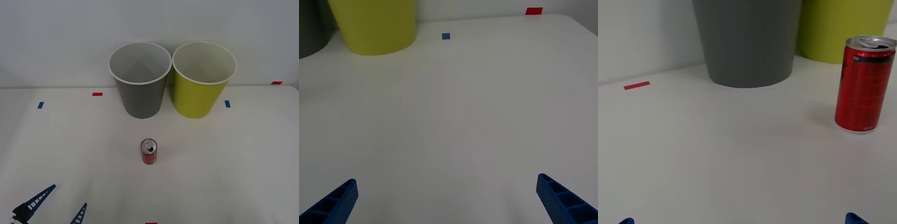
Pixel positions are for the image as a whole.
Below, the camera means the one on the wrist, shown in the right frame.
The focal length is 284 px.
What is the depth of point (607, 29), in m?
0.484
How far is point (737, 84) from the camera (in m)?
0.472
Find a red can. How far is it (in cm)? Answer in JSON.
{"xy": [865, 84], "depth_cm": 30.5}
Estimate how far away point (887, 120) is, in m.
0.363
